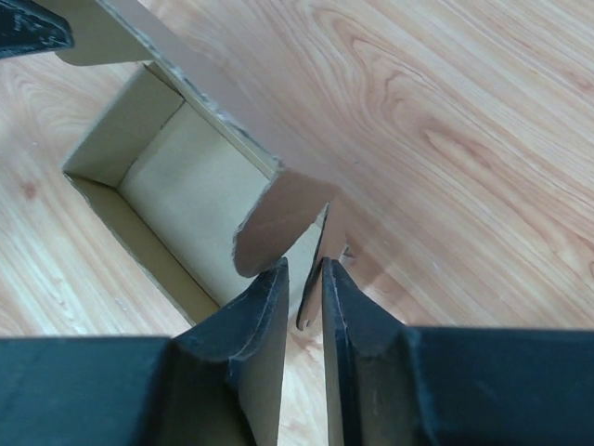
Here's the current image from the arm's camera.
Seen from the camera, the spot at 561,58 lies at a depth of 24.3 cm.
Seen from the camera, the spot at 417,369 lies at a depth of 3.3 cm.
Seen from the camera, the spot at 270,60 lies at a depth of 29.3 cm.
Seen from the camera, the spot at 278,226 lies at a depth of 12.6 cm.
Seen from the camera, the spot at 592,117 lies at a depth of 23.5 cm.
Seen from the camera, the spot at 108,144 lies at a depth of 28.4 cm.
